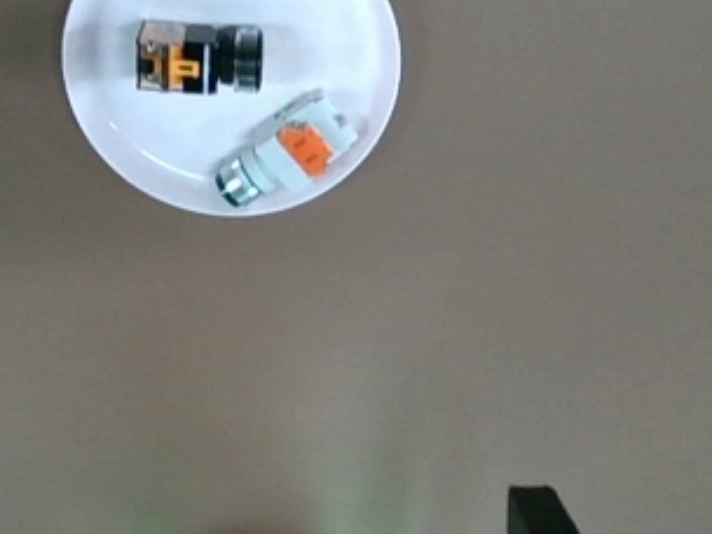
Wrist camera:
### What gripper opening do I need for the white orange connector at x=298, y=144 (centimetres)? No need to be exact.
About 4 cm.

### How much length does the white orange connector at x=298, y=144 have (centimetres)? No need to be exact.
Roughly 8 cm.

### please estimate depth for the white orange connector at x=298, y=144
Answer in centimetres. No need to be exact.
Close to 51 cm.

